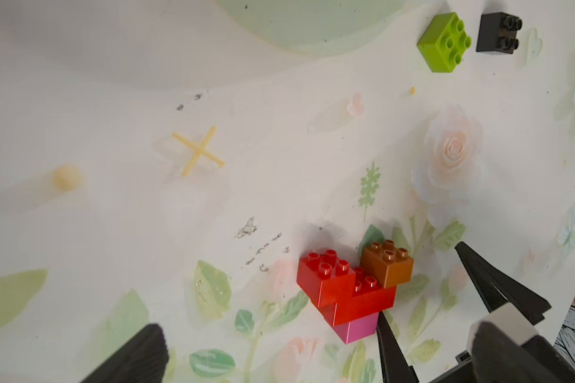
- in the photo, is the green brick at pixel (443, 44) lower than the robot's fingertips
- no
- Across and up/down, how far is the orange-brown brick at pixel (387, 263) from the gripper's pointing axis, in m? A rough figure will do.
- 0.05 meters right and 0.09 meters down
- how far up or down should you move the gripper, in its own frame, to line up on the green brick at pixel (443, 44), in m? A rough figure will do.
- 0.05 meters up
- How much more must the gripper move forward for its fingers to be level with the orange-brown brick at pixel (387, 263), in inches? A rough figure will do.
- 5 inches
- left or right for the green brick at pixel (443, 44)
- right
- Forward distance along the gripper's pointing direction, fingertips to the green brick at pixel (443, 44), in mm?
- 202 millimeters
